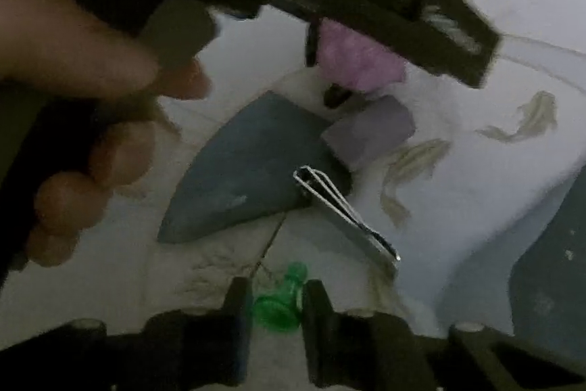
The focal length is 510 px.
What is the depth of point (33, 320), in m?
0.185
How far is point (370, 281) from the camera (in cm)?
18.3
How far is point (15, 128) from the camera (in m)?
0.103
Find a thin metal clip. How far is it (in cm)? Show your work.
Position in the image: (313, 182)
Edge pixels: (300, 167), (396, 270)
Span in the image = √((396 - 300)² + (270 - 167)²) = 141 px
Physical span ≈ 5.8 cm
Depth = focal length · physical span / span in the image = 510 · 5.8 / 141 = 21.0 cm
